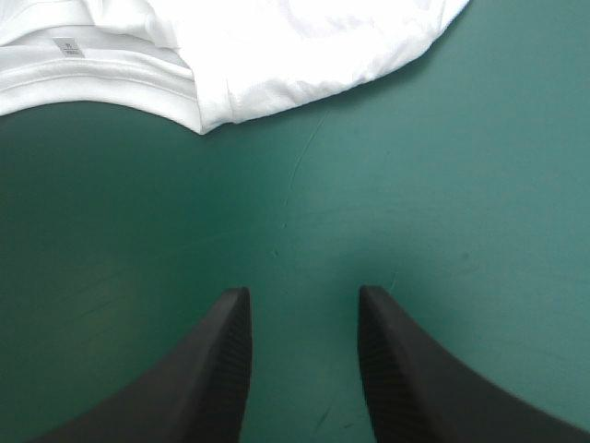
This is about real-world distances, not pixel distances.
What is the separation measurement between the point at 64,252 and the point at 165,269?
0.067 metres

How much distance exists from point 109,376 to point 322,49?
0.220 m

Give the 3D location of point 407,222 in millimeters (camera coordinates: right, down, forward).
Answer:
(61, 12, 245)

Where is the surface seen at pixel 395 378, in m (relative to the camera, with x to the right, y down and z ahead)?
(0.018, 0.032, 0.083)

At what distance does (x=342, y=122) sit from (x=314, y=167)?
3.0 centimetres

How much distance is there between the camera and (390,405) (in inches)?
3.47

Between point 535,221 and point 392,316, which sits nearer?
point 392,316

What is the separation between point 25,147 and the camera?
0.970 feet

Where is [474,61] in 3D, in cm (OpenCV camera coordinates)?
(9.9, -7.6, 25.1)

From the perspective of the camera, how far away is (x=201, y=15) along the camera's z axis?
0.268 metres

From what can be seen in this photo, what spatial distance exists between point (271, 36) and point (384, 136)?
8.5 cm

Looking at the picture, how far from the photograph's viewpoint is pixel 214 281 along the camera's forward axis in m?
0.259

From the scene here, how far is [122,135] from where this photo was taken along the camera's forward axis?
11.20 inches

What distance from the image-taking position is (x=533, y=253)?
23.2 cm

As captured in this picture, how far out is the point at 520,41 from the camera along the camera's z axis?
24.8 centimetres

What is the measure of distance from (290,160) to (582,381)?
183 mm

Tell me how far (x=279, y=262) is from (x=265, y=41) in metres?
0.125

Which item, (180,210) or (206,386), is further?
(180,210)

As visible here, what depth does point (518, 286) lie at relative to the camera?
0.756 ft

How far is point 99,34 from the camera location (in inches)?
11.47
